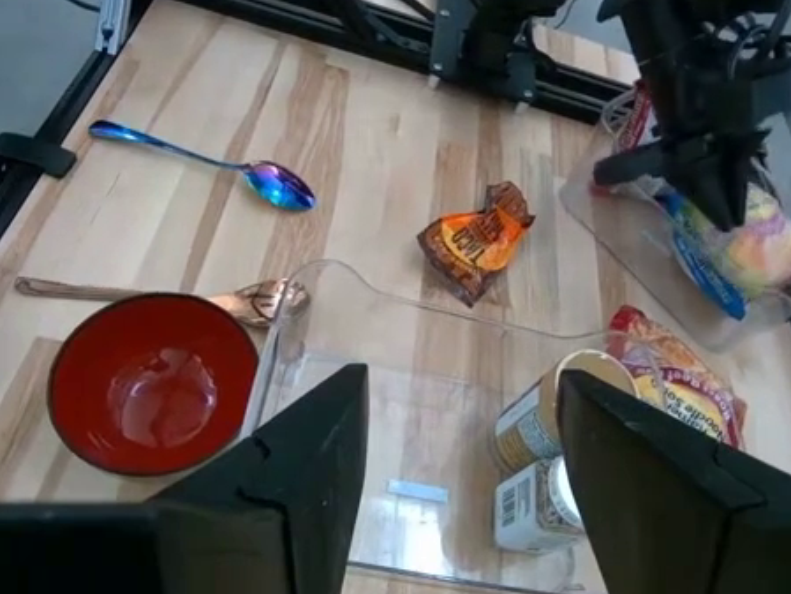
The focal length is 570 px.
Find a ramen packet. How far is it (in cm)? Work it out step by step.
Pixel: (696, 397)
Endpoints: (610, 321), (742, 443)
Size in pixels = √((742 - 610)² + (443 - 321)²) = 180 px
Actual size ≈ 14.2 cm
Distance from the camera = focal length · actual size / size in pixels = 570 · 14.2 / 180 = 45.0 cm
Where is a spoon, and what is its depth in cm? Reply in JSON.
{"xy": [277, 184], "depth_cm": 49.1}
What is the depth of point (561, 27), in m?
0.792
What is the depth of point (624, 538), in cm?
8.0
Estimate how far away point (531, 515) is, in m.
0.344
